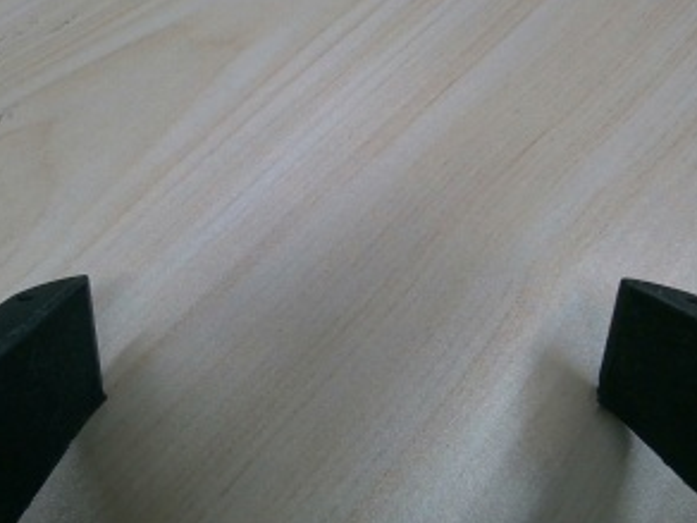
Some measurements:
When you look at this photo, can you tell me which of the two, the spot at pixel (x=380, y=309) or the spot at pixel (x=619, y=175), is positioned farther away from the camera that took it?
The spot at pixel (x=619, y=175)
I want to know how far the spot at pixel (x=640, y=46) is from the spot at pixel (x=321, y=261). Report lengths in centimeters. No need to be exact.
11cm
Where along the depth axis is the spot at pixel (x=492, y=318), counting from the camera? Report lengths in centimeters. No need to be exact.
11cm
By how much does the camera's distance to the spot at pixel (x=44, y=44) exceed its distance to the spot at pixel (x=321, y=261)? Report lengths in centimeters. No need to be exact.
2cm
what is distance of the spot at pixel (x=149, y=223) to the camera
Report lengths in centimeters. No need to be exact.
11cm
